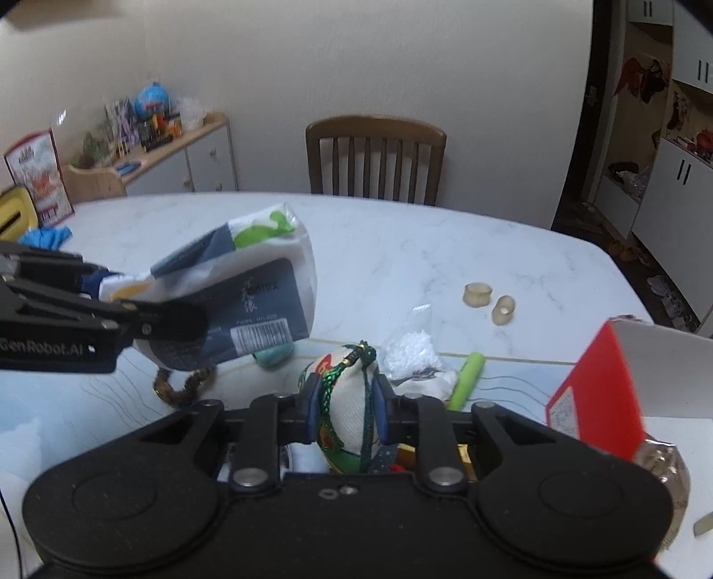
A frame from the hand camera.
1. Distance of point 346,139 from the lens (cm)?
100.0
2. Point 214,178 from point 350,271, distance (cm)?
88.1
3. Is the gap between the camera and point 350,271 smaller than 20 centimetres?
No
